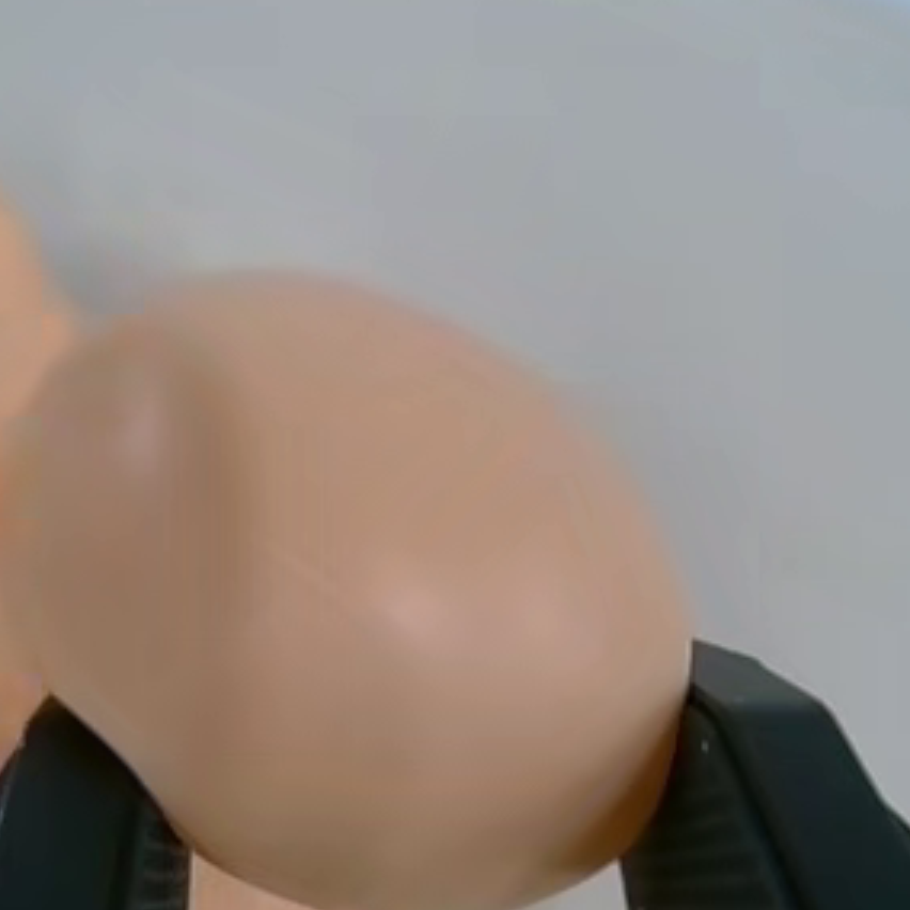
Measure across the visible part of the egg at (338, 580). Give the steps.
Real size ≈ 4.6 cm
Edges: (109, 327), (597, 866)
Size in the image = √((597 - 109)² + (866 - 327)²) = 727 px
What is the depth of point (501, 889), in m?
0.077
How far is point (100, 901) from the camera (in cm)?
6.3
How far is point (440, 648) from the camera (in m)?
0.070
